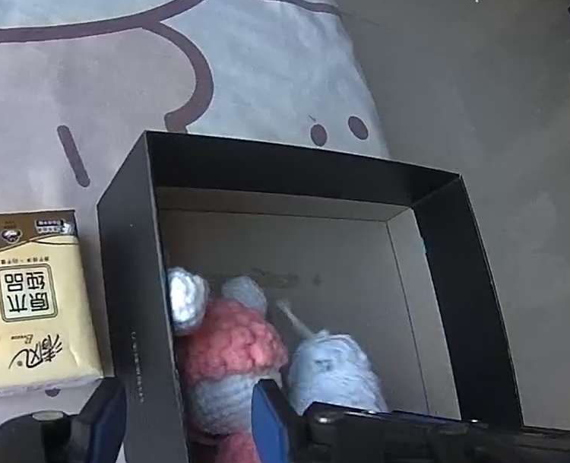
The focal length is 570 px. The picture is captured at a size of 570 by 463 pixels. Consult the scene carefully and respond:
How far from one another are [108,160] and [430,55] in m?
0.748

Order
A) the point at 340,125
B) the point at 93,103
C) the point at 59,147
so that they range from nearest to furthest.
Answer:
1. the point at 59,147
2. the point at 93,103
3. the point at 340,125

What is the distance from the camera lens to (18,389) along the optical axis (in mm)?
202

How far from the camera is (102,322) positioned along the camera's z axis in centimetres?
24.8

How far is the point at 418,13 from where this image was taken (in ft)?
3.094

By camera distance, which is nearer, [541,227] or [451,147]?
[451,147]

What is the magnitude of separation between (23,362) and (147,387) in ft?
0.163

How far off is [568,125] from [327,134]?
998 mm

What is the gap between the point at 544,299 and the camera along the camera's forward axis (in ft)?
2.672

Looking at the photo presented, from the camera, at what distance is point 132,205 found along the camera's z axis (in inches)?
8.92

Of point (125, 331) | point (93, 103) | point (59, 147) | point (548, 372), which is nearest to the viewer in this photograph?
point (125, 331)

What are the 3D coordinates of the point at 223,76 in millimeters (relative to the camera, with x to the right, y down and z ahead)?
(-38, -100, 356)

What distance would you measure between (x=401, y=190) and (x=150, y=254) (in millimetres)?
180

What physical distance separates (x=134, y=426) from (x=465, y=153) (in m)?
0.728

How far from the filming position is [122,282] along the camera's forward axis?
0.767ft

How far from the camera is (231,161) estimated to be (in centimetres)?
25.9

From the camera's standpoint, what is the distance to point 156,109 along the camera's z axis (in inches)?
12.42

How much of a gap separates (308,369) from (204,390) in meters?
0.055

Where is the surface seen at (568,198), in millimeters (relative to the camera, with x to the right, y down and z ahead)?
(553, -68, 1001)

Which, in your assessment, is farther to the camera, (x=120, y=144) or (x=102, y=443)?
(x=120, y=144)

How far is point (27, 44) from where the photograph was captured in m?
0.286

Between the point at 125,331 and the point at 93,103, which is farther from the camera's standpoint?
the point at 93,103

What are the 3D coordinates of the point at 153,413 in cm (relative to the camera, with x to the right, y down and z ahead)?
(-4.9, 6.9, 20.3)
